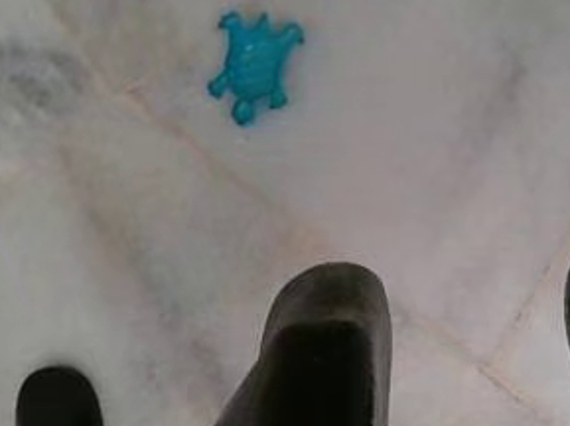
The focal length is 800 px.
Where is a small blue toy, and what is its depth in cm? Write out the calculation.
Position in the image: (257, 62)
Endpoints: (235, 122), (266, 14)
Size in pixels = sqrt((266 - 235)**2 + (122 - 14)**2) = 112 px
Actual size ~ 9.2 cm
Depth = focal length * actual size / size in pixels = 800 * 9.2 / 112 = 65.7 cm
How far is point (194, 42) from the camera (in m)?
0.664
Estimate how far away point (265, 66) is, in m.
0.641
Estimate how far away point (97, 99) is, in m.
0.669
